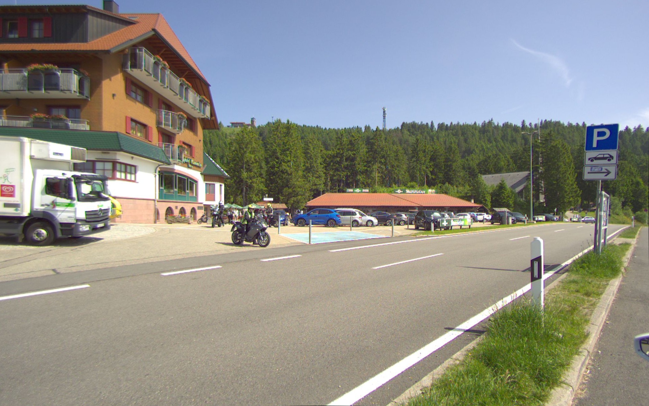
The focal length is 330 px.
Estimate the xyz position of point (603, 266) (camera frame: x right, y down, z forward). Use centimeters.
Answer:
(600, 127, 724)

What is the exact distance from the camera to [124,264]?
8.90 m

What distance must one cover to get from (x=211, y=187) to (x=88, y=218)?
3468 centimetres

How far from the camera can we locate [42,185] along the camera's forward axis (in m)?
11.8

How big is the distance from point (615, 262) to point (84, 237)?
58.7ft

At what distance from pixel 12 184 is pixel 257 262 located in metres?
9.38

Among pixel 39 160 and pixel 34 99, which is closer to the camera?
pixel 39 160

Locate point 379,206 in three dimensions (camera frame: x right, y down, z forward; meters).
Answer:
(11.91, 0.29, 75.69)

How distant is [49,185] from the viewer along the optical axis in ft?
40.7

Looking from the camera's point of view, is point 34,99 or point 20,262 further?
point 34,99

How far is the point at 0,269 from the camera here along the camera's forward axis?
8229mm

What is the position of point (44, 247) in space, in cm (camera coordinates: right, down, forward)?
(-955, 135, 1123)

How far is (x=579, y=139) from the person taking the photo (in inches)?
316

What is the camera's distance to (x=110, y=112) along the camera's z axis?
79.2 feet

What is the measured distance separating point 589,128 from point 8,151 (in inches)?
688

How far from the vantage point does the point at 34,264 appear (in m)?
8.85

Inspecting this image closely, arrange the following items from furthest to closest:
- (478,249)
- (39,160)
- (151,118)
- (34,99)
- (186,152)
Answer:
(186,152) > (151,118) > (34,99) > (39,160) > (478,249)

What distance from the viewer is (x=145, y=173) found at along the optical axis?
2659 cm

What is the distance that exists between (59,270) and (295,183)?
5958 centimetres

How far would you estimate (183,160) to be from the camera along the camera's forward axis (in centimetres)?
3642

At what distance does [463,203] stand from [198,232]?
72803 mm

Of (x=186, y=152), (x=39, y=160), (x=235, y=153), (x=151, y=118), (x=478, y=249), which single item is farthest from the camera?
(x=235, y=153)

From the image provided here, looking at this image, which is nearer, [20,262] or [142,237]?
[20,262]
